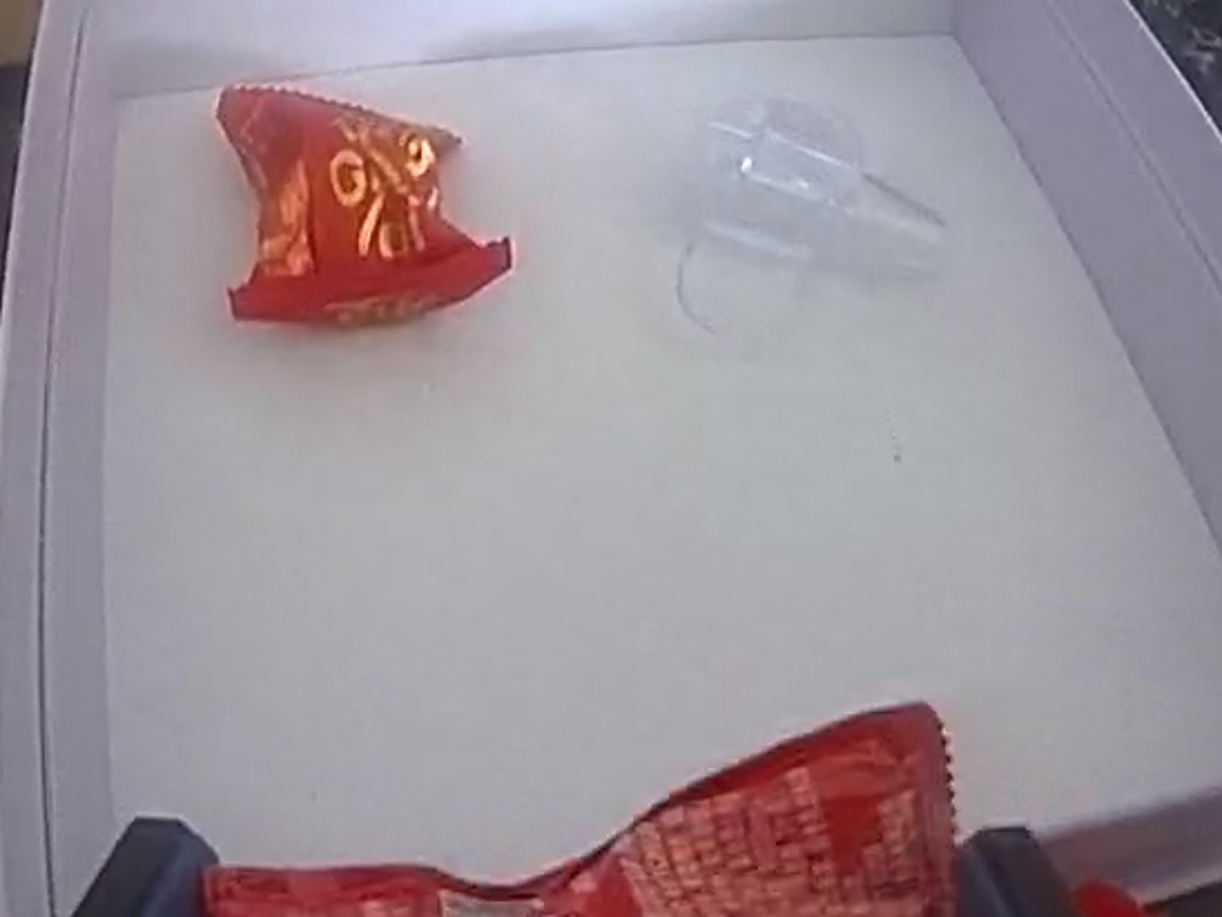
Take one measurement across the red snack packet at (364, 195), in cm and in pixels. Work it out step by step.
Physical size ~ 4.2 cm
Opposite edges: (364, 108), (364, 322)
Apparent size = 322 - 108 = 214 px
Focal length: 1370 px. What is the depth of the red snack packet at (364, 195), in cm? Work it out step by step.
Distance from the camera = focal length * physical size / apparent size = 1370 * 4.2 / 214 = 26.9 cm
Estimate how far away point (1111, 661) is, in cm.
24.3
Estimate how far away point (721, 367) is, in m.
0.272
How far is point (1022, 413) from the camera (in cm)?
27.2
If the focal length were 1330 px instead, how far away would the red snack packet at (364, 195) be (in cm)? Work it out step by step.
Distance from the camera = focal length * physical size / apparent size = 1330 * 4.2 / 214 = 26.1 cm
